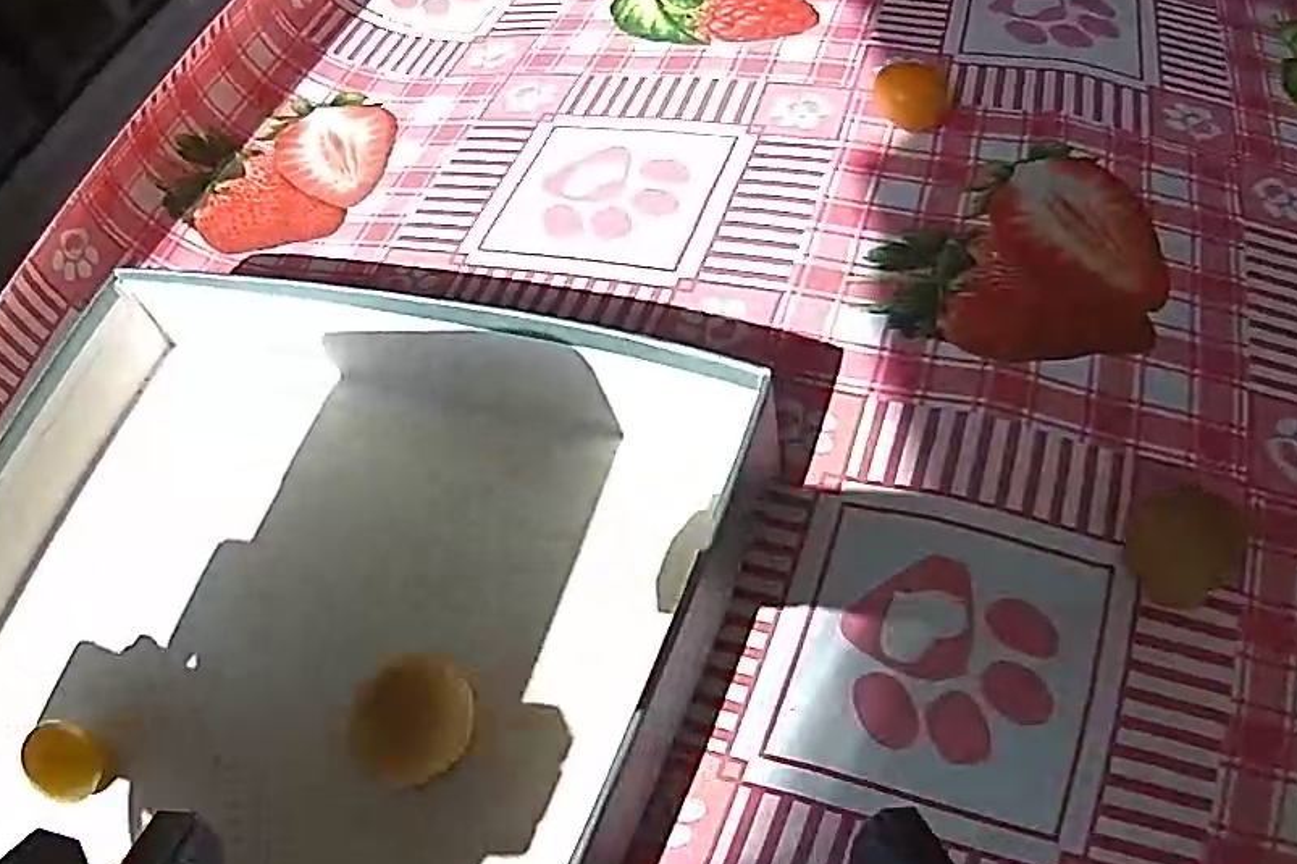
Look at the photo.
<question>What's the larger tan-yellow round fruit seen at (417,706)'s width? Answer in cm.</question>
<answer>2.6 centimetres</answer>
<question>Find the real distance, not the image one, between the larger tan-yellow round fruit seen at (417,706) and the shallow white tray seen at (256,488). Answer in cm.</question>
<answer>9.9 centimetres</answer>
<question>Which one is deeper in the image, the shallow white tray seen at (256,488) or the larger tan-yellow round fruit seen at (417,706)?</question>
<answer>the shallow white tray</answer>
